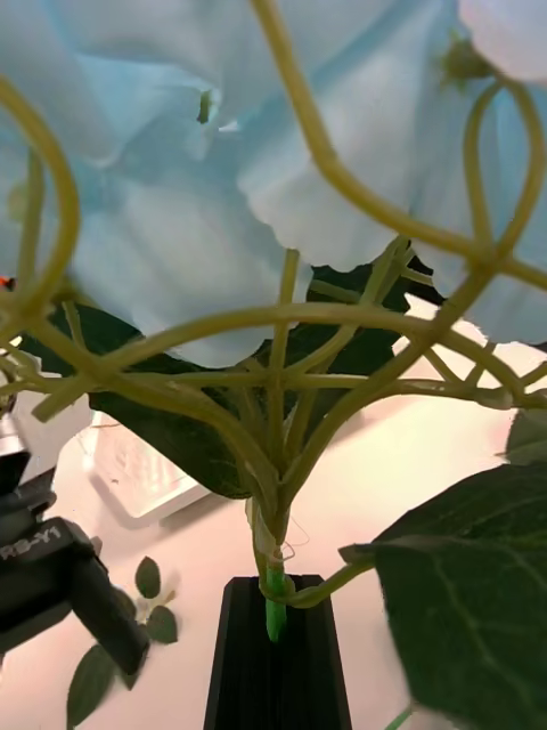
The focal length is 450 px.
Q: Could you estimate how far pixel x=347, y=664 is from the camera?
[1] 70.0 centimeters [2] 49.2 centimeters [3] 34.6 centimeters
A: [3] 34.6 centimeters
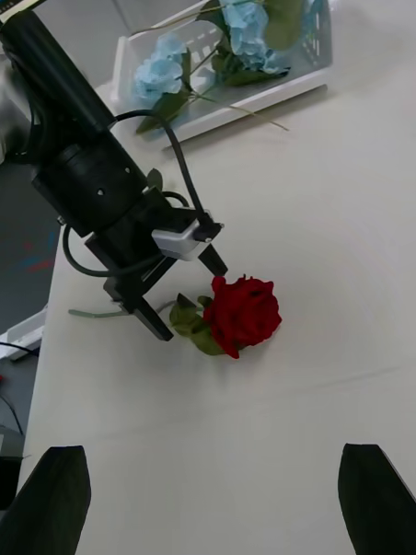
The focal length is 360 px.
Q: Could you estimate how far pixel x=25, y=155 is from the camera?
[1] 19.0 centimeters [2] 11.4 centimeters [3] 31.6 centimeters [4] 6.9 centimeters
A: [3] 31.6 centimeters
